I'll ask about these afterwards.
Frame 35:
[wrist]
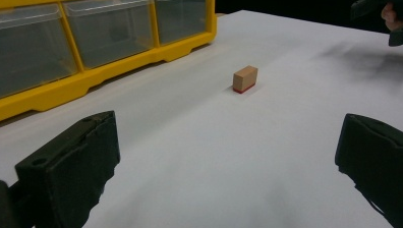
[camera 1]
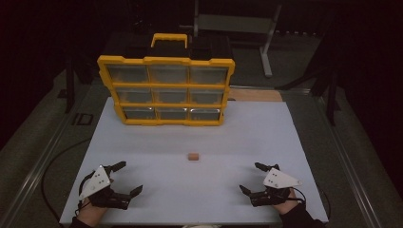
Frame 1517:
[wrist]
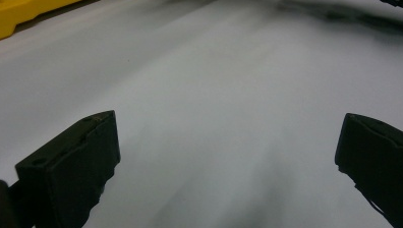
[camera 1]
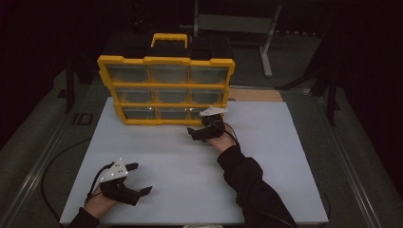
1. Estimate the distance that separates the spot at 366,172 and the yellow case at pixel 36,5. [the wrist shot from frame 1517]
0.290 meters
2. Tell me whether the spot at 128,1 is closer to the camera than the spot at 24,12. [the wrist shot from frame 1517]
nope
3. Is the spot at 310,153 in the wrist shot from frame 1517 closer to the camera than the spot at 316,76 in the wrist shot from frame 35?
yep
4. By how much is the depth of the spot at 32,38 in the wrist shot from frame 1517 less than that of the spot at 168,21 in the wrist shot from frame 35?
0.138 meters
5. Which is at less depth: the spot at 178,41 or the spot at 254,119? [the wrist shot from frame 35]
the spot at 254,119
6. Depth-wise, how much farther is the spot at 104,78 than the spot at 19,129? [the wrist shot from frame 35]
0.067 meters
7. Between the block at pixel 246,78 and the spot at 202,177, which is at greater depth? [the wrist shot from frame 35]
the block at pixel 246,78
